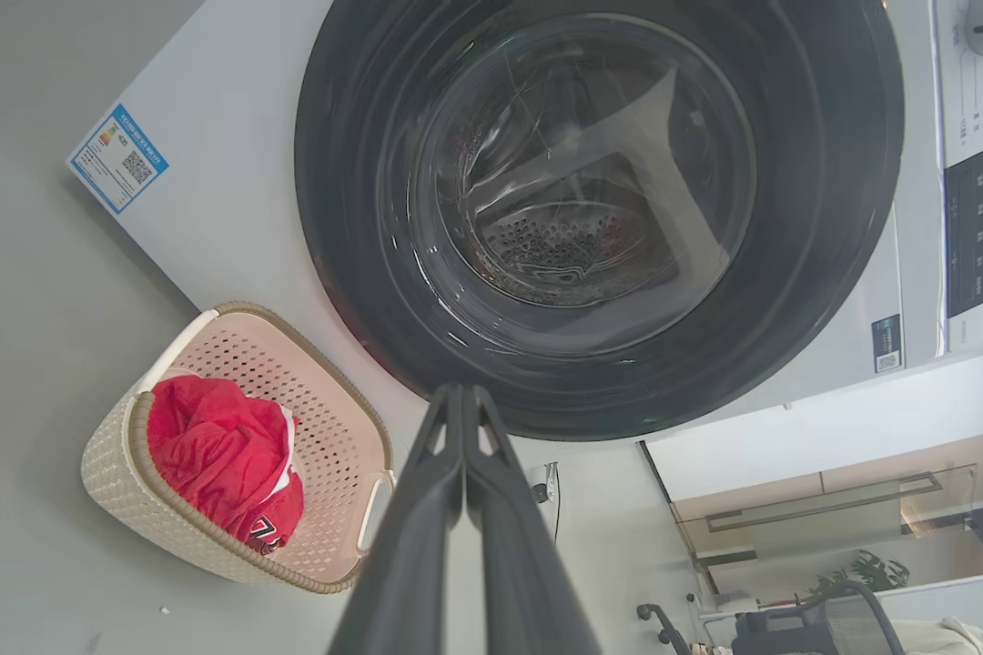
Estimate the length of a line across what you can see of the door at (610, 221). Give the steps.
Physical size ~ 43.3 cm
Edges: (301, 221), (885, 221)
Size in the image = 885 - 301 = 584 px
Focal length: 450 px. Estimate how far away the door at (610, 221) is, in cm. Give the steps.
Distance = focal length * physical size / size in the image = 450 * 43.3 / 584 = 33.4 cm
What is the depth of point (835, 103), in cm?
27.7
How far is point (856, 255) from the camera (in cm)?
31.1
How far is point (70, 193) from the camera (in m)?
0.44
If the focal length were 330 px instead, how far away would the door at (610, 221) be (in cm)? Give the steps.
Distance = focal length * physical size / size in the image = 330 * 43.3 / 584 = 24.5 cm
